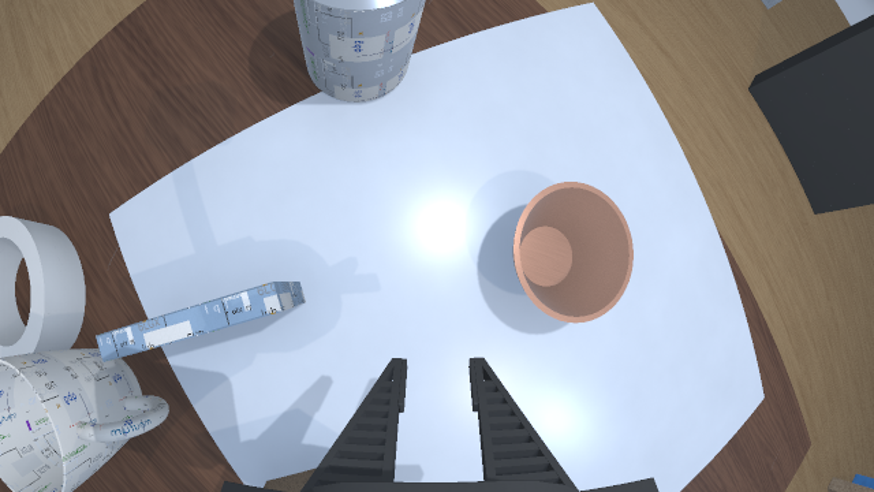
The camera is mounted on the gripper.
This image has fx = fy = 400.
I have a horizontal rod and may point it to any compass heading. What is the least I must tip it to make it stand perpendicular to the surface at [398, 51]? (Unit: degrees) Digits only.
0
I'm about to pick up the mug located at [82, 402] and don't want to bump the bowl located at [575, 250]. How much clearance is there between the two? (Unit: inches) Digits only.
8.5
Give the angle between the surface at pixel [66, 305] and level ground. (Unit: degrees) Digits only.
90
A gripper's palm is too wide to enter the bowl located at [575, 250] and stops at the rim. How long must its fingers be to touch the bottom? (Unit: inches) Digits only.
1.8
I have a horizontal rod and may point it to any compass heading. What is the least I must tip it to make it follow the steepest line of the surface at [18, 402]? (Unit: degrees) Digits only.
87
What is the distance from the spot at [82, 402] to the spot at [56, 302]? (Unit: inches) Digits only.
3.3
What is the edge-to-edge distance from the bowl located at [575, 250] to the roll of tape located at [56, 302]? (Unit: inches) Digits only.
11.8
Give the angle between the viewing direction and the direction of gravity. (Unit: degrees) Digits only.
12
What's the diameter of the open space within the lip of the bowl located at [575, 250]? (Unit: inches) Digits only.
3.1
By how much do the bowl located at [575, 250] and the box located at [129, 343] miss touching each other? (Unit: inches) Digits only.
4.8
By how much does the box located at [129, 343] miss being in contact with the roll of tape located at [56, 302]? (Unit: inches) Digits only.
2.9
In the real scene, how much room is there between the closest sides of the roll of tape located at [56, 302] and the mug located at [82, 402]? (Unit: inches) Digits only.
0.3
